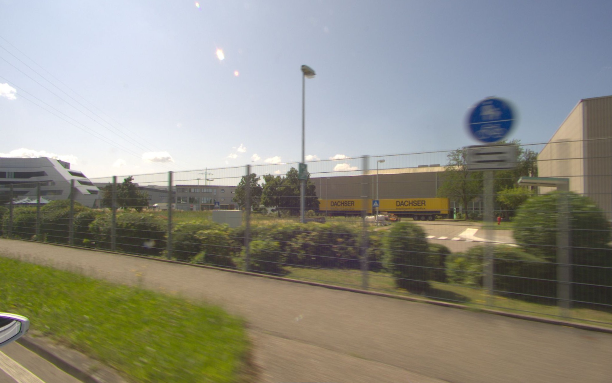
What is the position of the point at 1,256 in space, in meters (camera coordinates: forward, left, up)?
(7.38, 7.19, -1.34)

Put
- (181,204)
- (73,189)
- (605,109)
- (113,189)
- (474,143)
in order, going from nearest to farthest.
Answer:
(474,143)
(181,204)
(113,189)
(73,189)
(605,109)

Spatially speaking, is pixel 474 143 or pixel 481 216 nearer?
pixel 474 143

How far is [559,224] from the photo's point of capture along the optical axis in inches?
228

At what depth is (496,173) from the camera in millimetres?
4477

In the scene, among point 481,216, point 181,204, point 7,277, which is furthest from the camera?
point 481,216

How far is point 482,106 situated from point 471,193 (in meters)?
63.2

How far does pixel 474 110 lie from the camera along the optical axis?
14.1 ft

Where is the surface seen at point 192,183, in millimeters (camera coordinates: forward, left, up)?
(7141, 2592, 313)

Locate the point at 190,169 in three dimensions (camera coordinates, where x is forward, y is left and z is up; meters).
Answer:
(7.31, 2.71, 0.61)

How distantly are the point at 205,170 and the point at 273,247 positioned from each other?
7.78 ft

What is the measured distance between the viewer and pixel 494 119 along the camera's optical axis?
417 cm

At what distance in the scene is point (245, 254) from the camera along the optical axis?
7.83 metres

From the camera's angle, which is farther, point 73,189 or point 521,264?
point 73,189

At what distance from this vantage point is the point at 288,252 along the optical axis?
9.04 metres

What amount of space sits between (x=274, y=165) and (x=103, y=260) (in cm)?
507

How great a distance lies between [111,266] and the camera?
7.03m

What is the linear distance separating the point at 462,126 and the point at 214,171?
16.1 feet

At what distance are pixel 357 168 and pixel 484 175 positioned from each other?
5.97 feet

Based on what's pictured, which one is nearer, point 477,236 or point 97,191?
point 97,191

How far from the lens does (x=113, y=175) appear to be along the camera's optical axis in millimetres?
8853

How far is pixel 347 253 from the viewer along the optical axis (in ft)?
27.7

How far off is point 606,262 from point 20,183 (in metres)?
18.1
